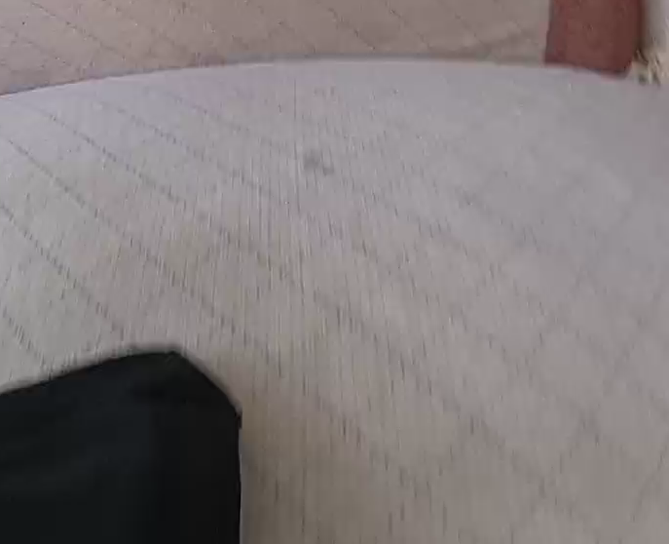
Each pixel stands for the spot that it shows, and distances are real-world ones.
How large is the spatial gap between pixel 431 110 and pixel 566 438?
23.2 cm

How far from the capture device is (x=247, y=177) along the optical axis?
0.310 m

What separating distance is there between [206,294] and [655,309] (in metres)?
0.205

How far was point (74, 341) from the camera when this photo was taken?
0.228 metres

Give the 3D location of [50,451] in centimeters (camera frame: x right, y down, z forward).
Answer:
(-8.4, 5.2, 15.8)

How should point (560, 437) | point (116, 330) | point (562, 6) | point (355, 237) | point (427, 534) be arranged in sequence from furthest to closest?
point (562, 6), point (355, 237), point (116, 330), point (560, 437), point (427, 534)

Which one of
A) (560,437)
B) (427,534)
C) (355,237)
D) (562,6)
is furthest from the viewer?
(562,6)

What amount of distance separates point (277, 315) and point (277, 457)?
64 mm

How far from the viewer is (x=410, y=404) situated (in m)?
0.210

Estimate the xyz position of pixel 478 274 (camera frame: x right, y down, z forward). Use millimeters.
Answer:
(63, -1, 259)

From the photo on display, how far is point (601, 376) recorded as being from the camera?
0.732 feet

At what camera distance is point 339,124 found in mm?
354

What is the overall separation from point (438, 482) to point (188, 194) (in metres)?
0.189

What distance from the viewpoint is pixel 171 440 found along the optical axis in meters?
0.161

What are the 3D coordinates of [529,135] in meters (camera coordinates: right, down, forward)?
(0.124, -0.089, 0.356)

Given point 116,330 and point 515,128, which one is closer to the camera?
point 116,330

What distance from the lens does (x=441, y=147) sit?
13.23 inches

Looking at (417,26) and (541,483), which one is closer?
(541,483)

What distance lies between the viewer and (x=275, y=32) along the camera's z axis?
45.0 cm

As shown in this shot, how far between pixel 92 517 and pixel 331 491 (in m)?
0.079

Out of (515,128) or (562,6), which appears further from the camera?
(562,6)

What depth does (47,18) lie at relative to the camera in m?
0.426

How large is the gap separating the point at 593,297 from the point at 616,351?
30 mm
